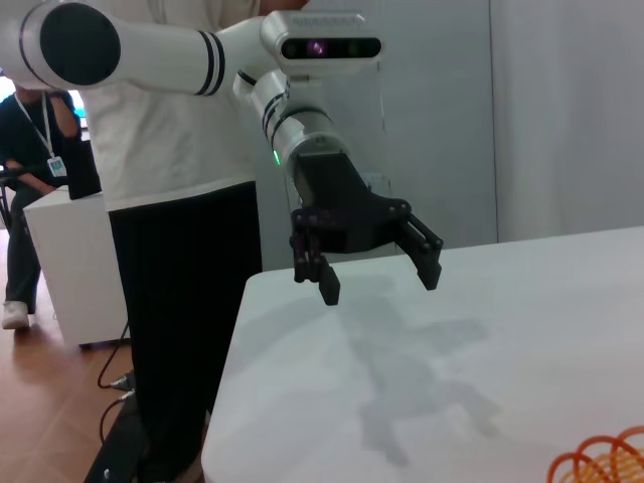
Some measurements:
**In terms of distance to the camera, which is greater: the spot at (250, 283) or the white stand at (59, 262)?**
the white stand at (59, 262)

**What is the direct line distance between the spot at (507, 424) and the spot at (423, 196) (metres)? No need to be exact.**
1.6 meters

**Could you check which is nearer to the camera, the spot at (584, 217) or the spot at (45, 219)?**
the spot at (584, 217)

